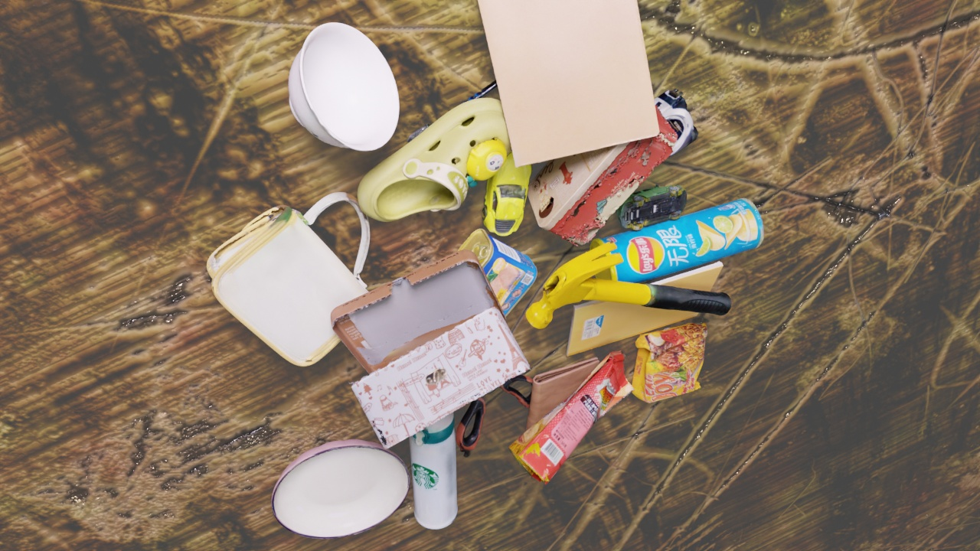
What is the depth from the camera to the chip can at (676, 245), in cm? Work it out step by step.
Opposite edges: (598, 276), (763, 229)
True span across the view ≈ 22.0 cm
Apparent span = √((763 - 598)² + (276 - 229)²) = 172 px
Focal length ≈ 700 px
Distance from the camera = focal length × true span / apparent span = 700 × 22.0 / 172 = 89.5 cm
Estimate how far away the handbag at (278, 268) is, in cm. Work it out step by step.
Opposite edges: (239, 321), (367, 219)
True span across the view ≈ 18.2 cm
Apparent span = √((367 - 239)² + (321 - 219)²) = 164 px
Distance from the camera = focal length × true span / apparent span = 700 × 18.2 / 164 = 77.7 cm
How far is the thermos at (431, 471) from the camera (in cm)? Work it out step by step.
Opposite edges: (433, 423), (439, 529)
True span across the view ≈ 15.2 cm
Apparent span = √((439 - 433)² + (529 - 423)²) = 106 px
Distance from the camera = focal length × true span / apparent span = 700 × 15.2 / 106 = 100.4 cm
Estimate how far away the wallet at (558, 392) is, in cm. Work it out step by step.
Opposite edges: (527, 418), (599, 362)
True span across the view ≈ 13.3 cm
Apparent span = √((599 - 527)² + (418 - 362)²) = 91 px
Distance from the camera = focal length × true span / apparent span = 700 × 13.3 / 91 = 102.3 cm
